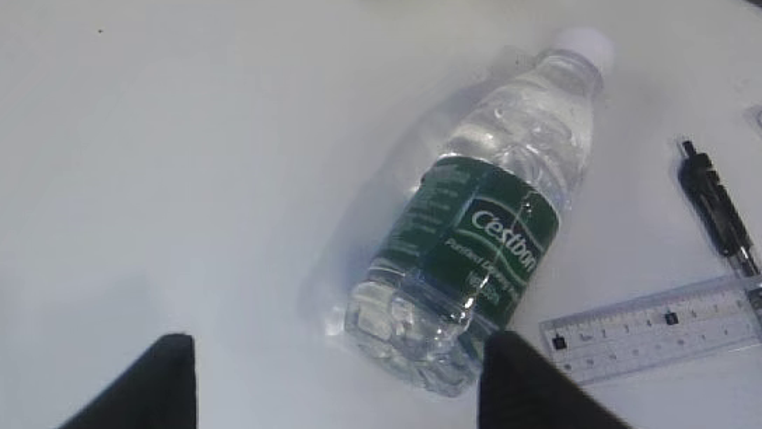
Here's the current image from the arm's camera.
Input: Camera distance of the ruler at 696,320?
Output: about 31.0 centimeters
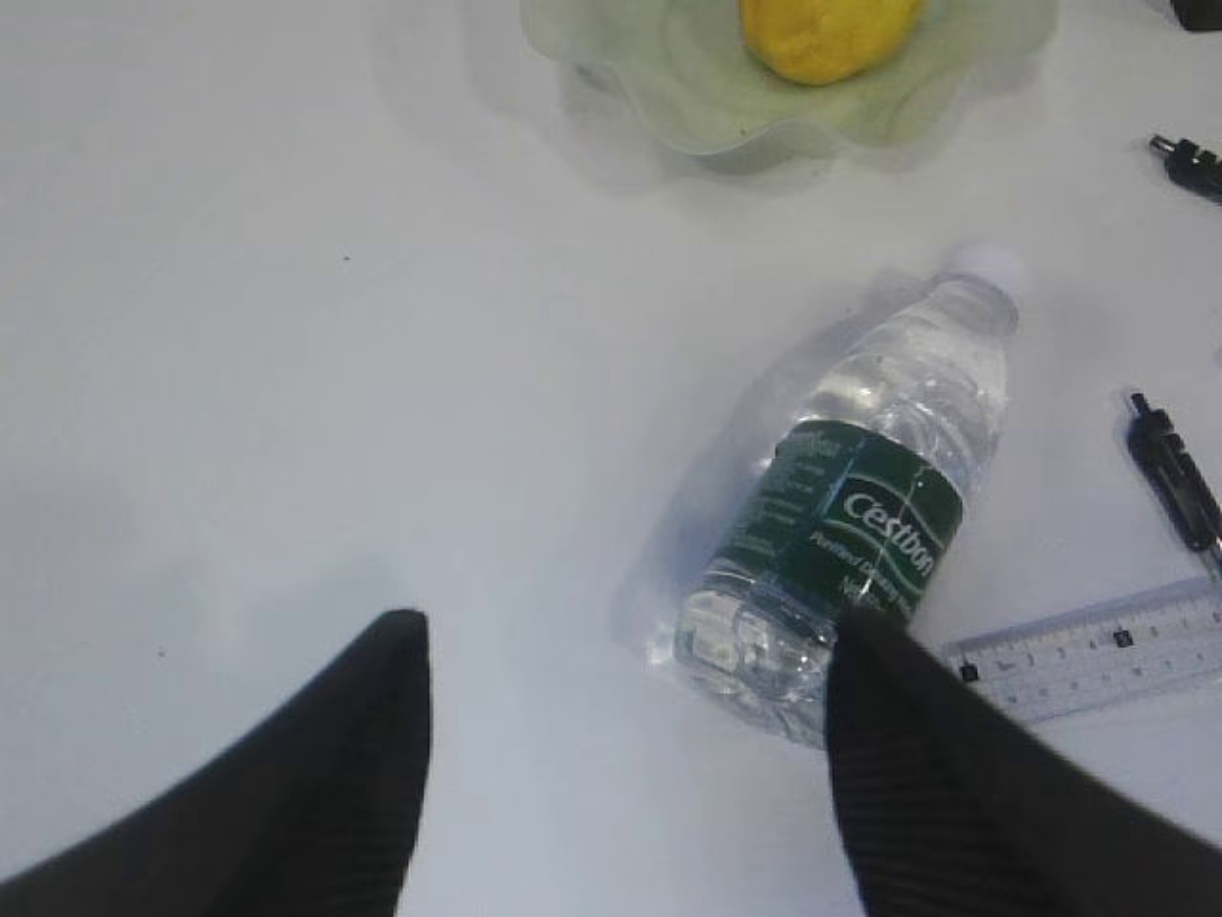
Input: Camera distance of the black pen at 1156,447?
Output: about 33.1 centimeters
